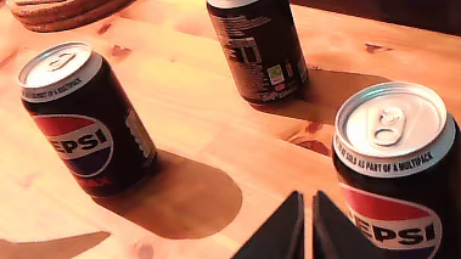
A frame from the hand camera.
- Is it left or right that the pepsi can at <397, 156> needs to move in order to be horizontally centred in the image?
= left
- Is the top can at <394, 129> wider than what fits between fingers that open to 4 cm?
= yep
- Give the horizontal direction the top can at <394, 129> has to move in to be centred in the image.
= left
